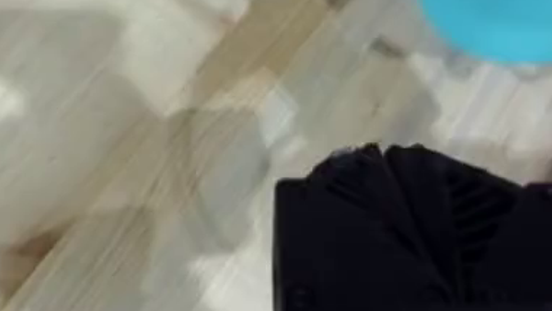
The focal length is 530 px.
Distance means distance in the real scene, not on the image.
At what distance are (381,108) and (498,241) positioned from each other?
0.806 feet

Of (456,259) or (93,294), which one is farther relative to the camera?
(93,294)

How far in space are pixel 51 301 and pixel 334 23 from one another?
0.247m

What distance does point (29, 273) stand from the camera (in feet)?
0.937

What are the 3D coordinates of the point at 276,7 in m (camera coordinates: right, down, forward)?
(0.000, -0.097, 0.340)

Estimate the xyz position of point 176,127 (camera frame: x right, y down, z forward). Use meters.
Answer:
(-0.060, -0.017, 0.316)

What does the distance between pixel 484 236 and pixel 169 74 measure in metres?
0.211

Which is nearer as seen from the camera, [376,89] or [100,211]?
[100,211]

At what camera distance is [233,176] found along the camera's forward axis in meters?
0.336

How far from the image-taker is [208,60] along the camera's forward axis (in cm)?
32.1

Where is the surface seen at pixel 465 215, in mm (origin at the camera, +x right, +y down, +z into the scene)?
(57, 18, 164)

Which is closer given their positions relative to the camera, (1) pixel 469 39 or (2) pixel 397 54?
(1) pixel 469 39

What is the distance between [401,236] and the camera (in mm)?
152

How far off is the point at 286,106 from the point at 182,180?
85 mm

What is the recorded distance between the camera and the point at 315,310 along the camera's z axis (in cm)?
12.4

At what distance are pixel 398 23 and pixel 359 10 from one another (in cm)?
3.7

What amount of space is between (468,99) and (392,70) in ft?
0.267

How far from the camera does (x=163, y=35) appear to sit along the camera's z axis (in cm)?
30.6

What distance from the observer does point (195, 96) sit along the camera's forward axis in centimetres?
31.9

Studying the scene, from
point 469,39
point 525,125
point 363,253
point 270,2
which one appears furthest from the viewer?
point 525,125

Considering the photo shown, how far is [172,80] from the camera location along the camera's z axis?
0.311 meters

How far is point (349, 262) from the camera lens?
14.0 cm

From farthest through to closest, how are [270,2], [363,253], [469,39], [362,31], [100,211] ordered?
[362,31] > [270,2] > [100,211] > [469,39] > [363,253]
